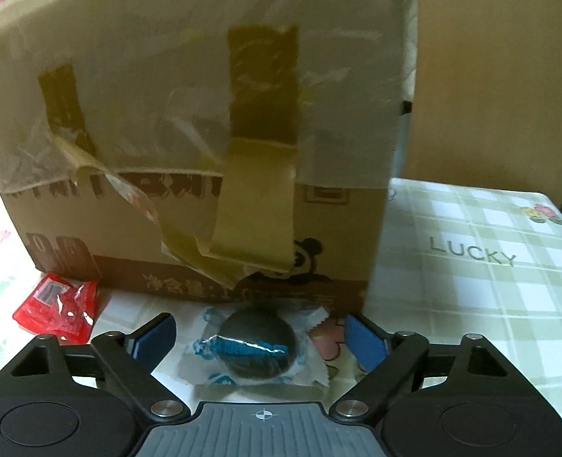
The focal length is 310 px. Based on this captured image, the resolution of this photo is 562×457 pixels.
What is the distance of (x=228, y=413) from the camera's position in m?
0.06

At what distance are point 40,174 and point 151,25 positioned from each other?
127mm

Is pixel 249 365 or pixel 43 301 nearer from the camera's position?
pixel 249 365

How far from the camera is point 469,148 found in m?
0.45

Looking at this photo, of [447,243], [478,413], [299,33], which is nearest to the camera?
[478,413]

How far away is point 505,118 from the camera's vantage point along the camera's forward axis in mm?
379

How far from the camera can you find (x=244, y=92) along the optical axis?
12.2 cm

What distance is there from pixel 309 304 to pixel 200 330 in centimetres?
7.3

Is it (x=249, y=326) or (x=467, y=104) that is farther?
(x=467, y=104)

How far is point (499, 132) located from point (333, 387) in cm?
47.0

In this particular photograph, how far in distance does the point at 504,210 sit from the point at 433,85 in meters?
0.25

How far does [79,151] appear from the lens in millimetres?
103

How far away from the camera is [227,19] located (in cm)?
10.3

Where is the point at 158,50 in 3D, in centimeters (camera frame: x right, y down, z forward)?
(-5.1, -7.7, 11.2)

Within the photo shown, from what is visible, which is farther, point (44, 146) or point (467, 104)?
point (467, 104)

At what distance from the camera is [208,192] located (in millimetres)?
153

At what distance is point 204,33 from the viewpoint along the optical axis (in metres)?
0.11

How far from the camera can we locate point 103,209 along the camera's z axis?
0.17 metres

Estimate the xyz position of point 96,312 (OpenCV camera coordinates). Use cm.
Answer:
(-14.1, 6.3, 20.4)

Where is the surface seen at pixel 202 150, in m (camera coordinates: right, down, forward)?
(-0.036, -0.036, 0.139)

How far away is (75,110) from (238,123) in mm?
91

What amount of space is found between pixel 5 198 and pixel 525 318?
0.42 m

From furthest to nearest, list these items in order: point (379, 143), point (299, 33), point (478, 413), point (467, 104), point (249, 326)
point (467, 104) > point (249, 326) > point (379, 143) > point (299, 33) > point (478, 413)
